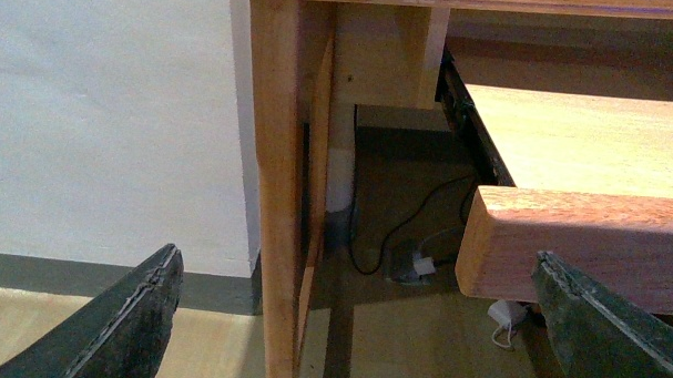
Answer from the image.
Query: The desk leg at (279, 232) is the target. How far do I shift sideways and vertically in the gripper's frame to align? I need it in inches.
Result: left by 1.8 and down by 7.8
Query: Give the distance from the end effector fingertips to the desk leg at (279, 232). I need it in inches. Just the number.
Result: 13.2
